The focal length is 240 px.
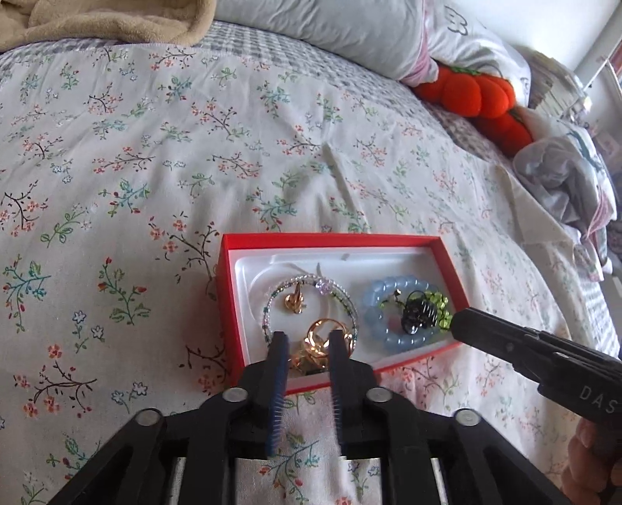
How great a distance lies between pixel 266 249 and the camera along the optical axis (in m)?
0.180

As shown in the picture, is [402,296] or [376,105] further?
[376,105]

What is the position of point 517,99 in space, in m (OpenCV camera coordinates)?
(0.696, -0.548, 0.661)

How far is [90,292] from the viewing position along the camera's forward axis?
14.9 centimetres

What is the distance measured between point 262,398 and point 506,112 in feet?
3.301

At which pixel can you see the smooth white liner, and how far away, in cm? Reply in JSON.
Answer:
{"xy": [249, 272], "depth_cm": 17.3}

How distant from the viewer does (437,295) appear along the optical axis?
20.1cm

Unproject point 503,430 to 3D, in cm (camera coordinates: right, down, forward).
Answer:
(20.8, 18.3, 21.7)

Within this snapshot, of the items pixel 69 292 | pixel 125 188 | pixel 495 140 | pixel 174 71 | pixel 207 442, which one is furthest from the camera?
pixel 495 140

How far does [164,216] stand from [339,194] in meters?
0.181

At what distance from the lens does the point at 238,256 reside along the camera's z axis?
0.170 meters

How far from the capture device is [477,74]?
62.8 centimetres

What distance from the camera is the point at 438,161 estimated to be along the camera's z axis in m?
0.447

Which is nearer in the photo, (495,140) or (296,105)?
(296,105)

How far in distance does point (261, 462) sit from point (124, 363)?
0.343 ft

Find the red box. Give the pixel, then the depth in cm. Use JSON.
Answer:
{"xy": [229, 307], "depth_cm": 14.1}

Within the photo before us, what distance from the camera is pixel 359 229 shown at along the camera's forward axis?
27.7 cm

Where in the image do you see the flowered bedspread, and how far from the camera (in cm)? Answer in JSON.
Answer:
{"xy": [155, 175], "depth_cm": 22.0}

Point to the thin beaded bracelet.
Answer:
[311,307]

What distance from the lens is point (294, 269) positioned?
190 mm

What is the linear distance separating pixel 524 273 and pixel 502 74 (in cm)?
71.6
